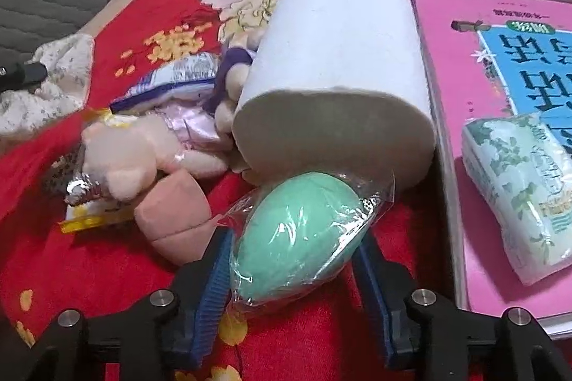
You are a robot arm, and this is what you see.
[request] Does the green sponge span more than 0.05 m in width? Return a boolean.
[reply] false
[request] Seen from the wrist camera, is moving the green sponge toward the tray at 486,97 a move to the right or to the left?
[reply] right
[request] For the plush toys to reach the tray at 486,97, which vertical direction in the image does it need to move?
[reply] up
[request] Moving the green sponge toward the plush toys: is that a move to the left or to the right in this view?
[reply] left
